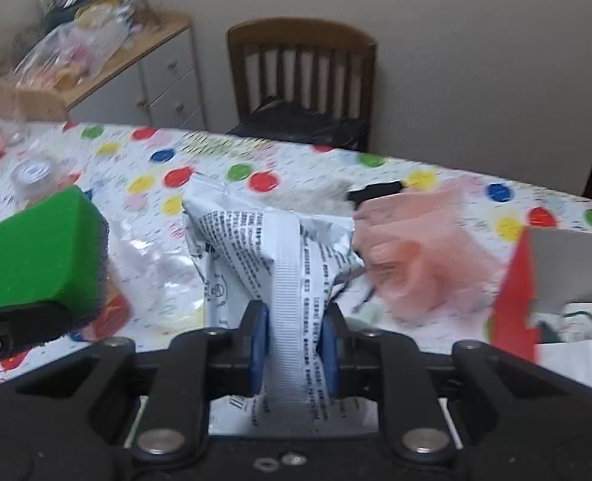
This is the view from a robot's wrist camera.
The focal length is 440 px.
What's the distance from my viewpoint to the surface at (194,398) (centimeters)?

7.1 cm

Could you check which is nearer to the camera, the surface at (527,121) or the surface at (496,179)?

The surface at (496,179)

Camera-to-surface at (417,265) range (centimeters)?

38.9 cm

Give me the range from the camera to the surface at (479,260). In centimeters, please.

37.1 cm

